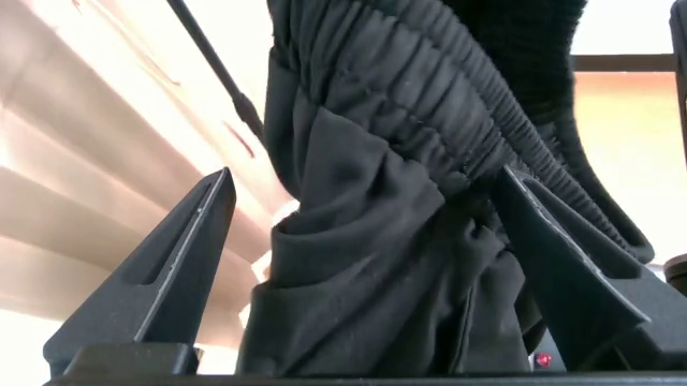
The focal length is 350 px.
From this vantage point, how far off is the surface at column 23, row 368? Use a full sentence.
The photo places the surface at column 23, row 368 at a depth of 73.9 centimeters.
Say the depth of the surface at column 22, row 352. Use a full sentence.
From where the picture was taken, the surface at column 22, row 352 is about 71.9 centimeters away.
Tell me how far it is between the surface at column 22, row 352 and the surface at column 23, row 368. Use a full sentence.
The distance separating the surface at column 22, row 352 and the surface at column 23, row 368 is roughly 5.0 centimeters.
